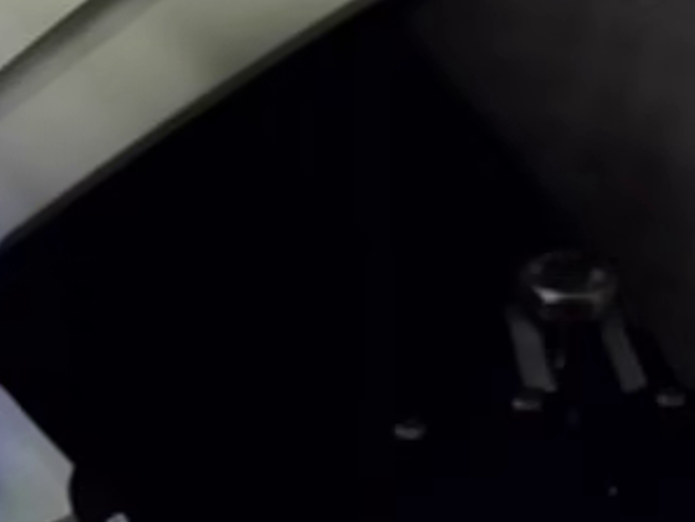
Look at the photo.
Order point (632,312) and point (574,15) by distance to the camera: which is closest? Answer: point (574,15)
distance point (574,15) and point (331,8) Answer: 4.6 cm
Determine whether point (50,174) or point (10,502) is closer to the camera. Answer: point (50,174)
